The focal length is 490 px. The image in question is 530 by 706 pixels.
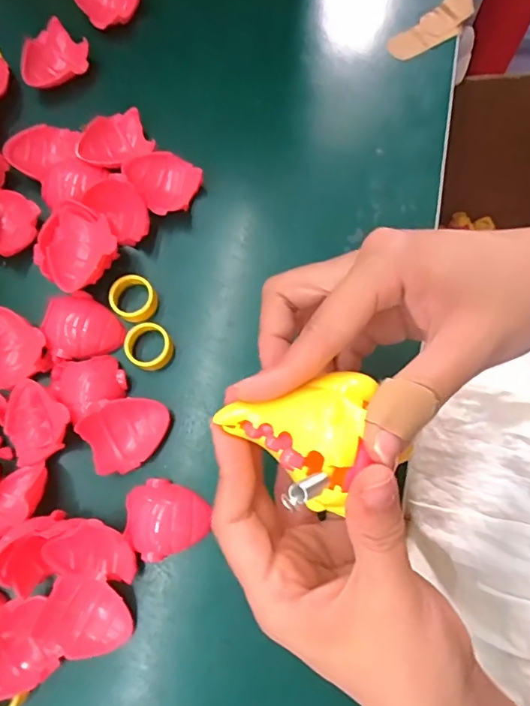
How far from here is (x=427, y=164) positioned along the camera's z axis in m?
0.305

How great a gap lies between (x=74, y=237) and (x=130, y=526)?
163 millimetres

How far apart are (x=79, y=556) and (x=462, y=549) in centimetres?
23.4

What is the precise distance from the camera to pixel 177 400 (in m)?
0.293

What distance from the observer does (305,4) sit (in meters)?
0.332

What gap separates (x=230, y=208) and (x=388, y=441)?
0.203m

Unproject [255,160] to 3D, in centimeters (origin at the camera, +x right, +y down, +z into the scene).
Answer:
(-0.6, -12.2, 31.6)

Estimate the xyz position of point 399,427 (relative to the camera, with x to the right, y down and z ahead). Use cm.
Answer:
(4.5, 2.5, 16.7)

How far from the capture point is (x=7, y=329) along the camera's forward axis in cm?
28.3

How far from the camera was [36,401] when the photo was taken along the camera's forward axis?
27.3cm

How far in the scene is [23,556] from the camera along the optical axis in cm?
24.7

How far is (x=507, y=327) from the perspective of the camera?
171 mm

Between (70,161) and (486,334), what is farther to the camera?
(70,161)

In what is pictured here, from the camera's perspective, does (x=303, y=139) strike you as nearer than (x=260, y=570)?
No

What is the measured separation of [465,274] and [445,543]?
0.223 meters

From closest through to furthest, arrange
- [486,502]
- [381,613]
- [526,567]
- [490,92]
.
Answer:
1. [381,613]
2. [526,567]
3. [486,502]
4. [490,92]

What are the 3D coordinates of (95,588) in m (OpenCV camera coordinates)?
(-0.083, 0.116, 0.240)

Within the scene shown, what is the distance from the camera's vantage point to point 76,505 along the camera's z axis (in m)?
0.281

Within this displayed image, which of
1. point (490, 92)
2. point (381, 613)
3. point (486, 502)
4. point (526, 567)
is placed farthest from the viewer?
point (490, 92)

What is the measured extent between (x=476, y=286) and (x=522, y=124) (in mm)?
696

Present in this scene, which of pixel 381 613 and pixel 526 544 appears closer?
pixel 381 613

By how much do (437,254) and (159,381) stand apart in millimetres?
176

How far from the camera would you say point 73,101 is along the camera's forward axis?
337 mm
